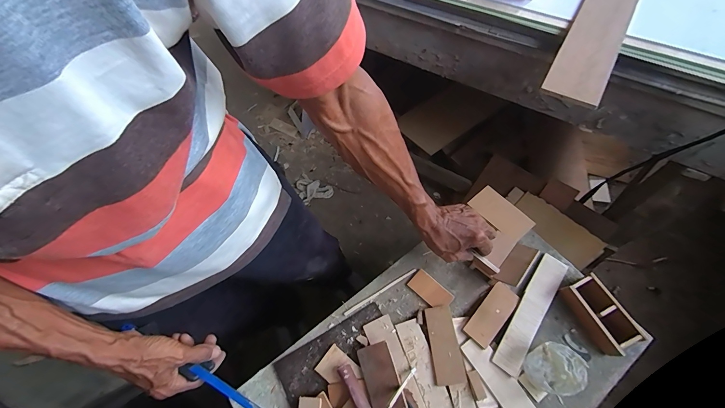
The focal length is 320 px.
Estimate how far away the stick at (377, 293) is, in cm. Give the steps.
Opposite edges: (343, 315), (417, 269)
Actual span ≈ 15.0 cm
Apparent span = √((417 − 343)² + (315 − 269)²) = 87 px
Distance = focal length × actual span ÷ apparent span = 320 × 15.0 ÷ 87 = 55.2 cm
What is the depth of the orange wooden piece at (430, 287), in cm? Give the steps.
Opposite edges: (413, 275), (448, 305)
Actual span ≈ 7.9 cm
Apparent span = √((448 − 413)² + (305 − 275)²) = 46 px
Distance = focal length × actual span ÷ apparent span = 320 × 7.9 ÷ 46 = 55.0 cm
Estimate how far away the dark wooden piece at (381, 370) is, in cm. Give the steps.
Opposite edges: (374, 343), (393, 407)
Actual span ≈ 9.8 cm
Apparent span = √((393 − 374)² + (407 − 343)²) = 67 px
Distance = focal length × actual span ÷ apparent span = 320 × 9.8 ÷ 67 = 46.8 cm
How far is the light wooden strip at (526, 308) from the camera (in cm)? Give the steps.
Opposite edges: (557, 259), (503, 370)
Actual span ≈ 20.0 cm
Apparent span = √((557 − 503)² + (370 − 259)²) = 123 px
Distance = focal length × actual span ÷ apparent span = 320 × 20.0 ÷ 123 = 52.0 cm
